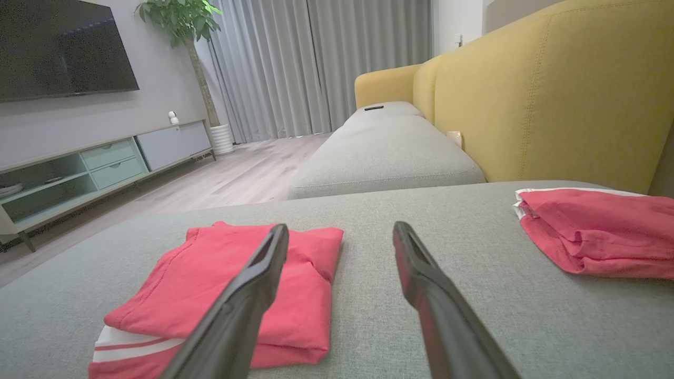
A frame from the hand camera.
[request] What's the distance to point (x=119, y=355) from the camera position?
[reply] Around 0.219 metres.
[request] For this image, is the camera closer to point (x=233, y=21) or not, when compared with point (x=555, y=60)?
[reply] No.
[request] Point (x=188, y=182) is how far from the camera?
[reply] Around 2.391 metres.
